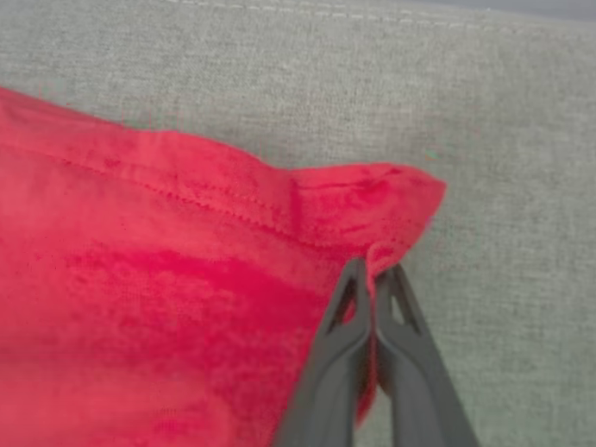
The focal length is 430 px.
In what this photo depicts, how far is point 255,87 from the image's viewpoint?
171 mm

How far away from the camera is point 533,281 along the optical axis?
0.430ft

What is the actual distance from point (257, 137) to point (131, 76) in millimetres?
58

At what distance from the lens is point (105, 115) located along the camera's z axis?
7.00 inches

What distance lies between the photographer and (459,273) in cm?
13.6

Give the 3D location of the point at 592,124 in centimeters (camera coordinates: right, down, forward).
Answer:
(10.8, -3.7, 14.1)

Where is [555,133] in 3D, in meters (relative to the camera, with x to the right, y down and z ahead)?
(0.095, -0.034, 0.144)

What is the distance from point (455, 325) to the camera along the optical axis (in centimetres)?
13.0

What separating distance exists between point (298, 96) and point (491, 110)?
0.073m

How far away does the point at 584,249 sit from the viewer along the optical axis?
13.1 cm

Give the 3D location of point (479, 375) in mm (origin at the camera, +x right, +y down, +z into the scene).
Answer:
(57, 48, 123)

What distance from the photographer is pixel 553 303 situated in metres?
0.127

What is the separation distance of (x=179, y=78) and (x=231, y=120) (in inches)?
1.09

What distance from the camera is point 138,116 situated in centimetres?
17.7

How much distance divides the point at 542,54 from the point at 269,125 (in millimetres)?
103

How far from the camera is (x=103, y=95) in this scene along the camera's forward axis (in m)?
0.181
